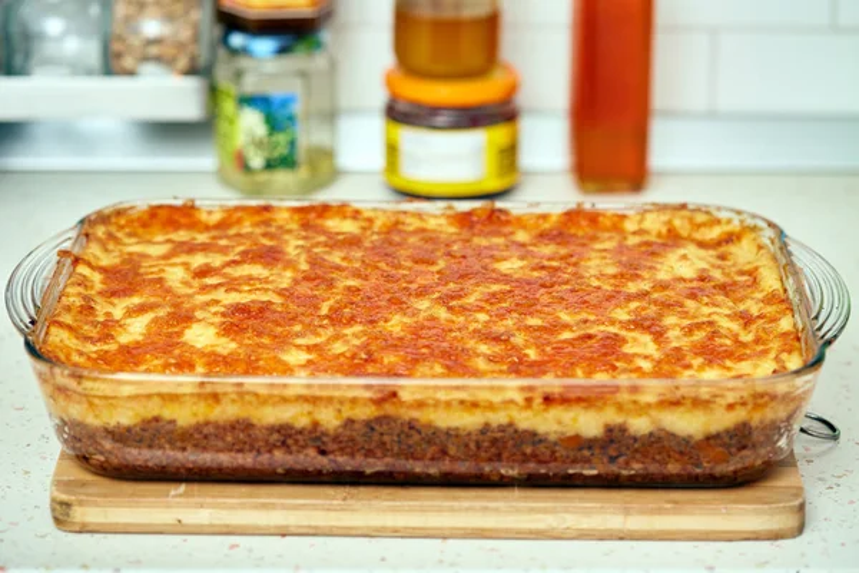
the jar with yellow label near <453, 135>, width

0.08 m

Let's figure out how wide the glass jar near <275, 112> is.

0.08 m

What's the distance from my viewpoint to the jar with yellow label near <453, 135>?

1.36 m

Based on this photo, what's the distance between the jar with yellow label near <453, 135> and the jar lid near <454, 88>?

0.03 m

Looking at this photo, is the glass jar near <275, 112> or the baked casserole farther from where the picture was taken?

The glass jar

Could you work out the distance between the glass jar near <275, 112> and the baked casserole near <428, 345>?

0.38 m

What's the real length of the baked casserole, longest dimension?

0.37 m

